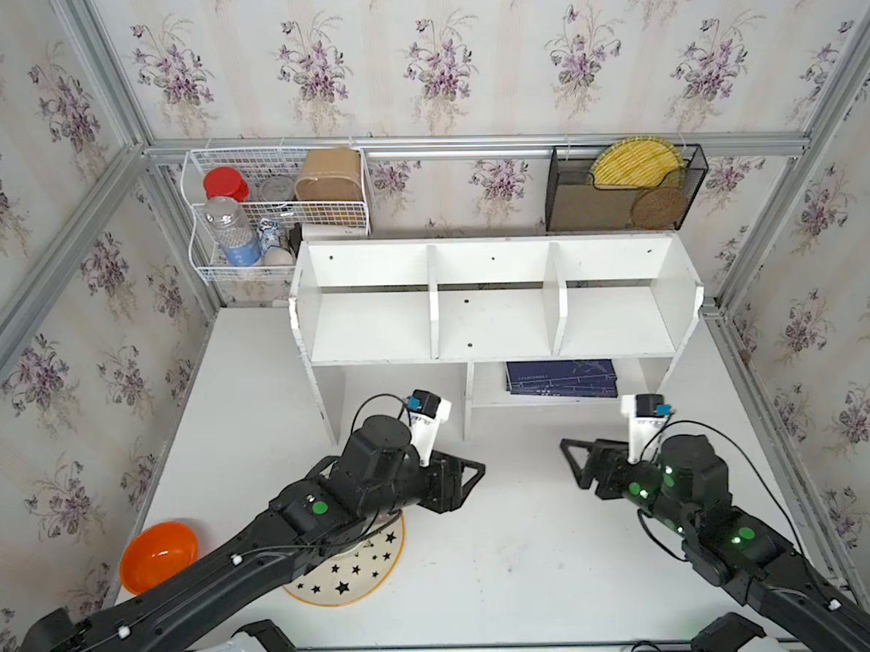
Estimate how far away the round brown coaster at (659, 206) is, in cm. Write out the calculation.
Endpoints: (631, 206), (687, 206)
Actual size ≈ 10.3 cm
Size in pixels = 687 − 631 = 56 px
Focal length ≈ 540 px
Depth = focal length × actual size / size in pixels = 540 × 10.3 / 56 = 99.3 cm
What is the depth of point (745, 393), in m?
1.102
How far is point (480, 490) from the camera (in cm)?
94.0
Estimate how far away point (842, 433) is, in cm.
94.6
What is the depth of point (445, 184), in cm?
106.7
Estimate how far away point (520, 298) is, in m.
0.894
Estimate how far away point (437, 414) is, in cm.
68.8
